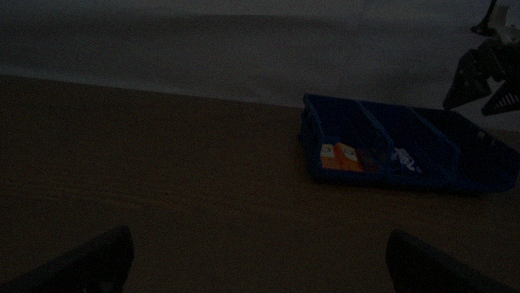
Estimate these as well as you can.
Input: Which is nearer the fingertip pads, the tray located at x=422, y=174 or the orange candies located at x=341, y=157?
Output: Pretty sure it's the orange candies.
